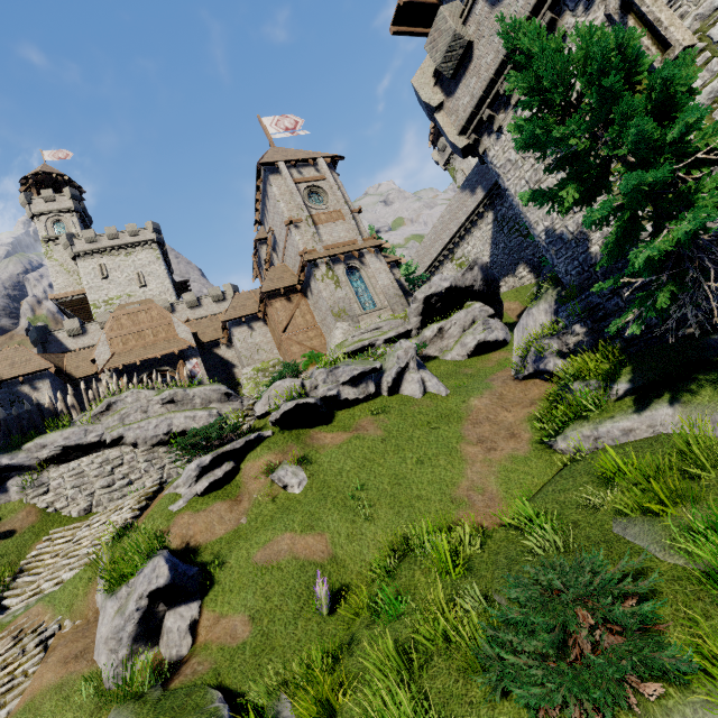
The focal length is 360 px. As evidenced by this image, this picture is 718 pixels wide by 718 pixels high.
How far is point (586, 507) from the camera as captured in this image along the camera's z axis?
691 centimetres

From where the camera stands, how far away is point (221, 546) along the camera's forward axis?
9.60 metres

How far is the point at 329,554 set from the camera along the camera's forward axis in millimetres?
8922

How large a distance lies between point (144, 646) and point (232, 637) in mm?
1827

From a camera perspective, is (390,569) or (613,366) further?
(613,366)

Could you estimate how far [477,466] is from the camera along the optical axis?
1065 centimetres

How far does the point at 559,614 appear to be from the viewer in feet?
13.2

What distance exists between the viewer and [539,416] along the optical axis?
440 inches

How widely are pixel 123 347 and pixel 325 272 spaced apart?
15.6 metres

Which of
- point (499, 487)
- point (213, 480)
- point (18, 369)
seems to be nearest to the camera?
point (499, 487)

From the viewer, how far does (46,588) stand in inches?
414

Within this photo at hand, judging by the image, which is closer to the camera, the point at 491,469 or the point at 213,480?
the point at 491,469

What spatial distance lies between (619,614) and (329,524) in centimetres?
716

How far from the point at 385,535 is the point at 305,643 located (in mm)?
3001

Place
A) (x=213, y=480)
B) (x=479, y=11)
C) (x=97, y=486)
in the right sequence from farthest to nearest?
(x=97, y=486) → (x=479, y=11) → (x=213, y=480)

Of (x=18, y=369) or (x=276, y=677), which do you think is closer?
(x=276, y=677)

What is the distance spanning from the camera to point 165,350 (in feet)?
85.3

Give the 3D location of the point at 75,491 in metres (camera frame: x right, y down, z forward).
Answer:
(-11.94, 5.60, 15.13)

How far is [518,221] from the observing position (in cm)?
2867

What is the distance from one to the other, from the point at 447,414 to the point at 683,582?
9622mm

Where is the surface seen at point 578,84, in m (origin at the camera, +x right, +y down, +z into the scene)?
(6.64, -8.31, 10.88)

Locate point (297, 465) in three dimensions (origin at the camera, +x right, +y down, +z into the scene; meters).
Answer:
(-2.03, 3.53, 11.95)

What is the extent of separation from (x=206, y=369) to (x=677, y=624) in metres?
30.8
